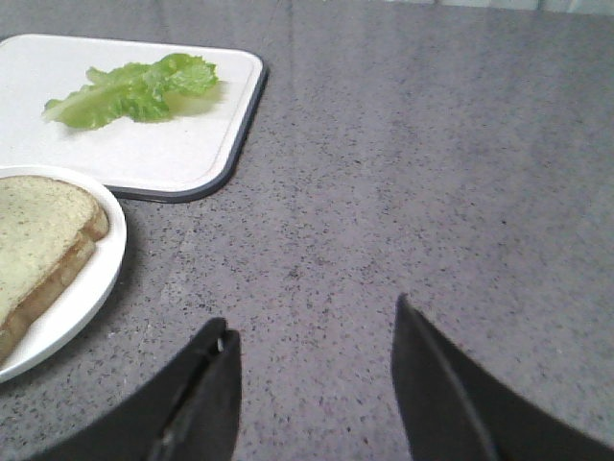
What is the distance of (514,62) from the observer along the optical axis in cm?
53.8

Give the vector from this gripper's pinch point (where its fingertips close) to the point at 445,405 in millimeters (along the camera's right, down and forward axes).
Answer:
(20, -2, -41)

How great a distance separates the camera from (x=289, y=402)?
264 mm

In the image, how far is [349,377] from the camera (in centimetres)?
27.5

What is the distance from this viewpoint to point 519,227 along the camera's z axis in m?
0.361

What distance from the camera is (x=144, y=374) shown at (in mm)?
273

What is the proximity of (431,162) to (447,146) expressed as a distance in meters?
0.030

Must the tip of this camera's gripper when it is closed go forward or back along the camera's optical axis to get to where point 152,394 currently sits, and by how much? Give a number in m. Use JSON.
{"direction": "back", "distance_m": 0.037}

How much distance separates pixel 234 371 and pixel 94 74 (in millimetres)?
441

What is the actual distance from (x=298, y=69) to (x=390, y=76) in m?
0.100

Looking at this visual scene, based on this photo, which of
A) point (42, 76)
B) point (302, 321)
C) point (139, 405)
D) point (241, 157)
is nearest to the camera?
point (139, 405)

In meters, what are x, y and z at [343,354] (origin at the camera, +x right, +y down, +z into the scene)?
(0.024, 0.081, 0.284)

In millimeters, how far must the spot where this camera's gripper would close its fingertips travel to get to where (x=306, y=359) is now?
173

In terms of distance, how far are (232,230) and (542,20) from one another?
0.522 m

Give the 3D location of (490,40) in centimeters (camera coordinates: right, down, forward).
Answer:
(22.5, -21.6, 57.6)

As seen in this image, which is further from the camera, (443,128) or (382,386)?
(443,128)

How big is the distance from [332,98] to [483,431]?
442mm

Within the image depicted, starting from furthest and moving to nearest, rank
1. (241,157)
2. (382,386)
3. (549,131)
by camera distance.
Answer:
(549,131) > (241,157) > (382,386)

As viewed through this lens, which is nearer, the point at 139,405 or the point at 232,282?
the point at 139,405

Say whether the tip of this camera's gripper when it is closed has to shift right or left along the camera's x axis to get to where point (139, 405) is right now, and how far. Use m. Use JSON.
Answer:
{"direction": "left", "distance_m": 0.029}

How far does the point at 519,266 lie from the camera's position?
334 mm

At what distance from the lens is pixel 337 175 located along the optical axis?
1.307 ft

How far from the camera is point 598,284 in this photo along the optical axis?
0.324 m

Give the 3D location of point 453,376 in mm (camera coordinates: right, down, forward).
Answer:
(26, 27, 82)

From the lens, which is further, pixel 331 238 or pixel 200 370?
pixel 331 238

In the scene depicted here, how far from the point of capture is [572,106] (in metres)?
0.478

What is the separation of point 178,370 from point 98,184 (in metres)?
0.299
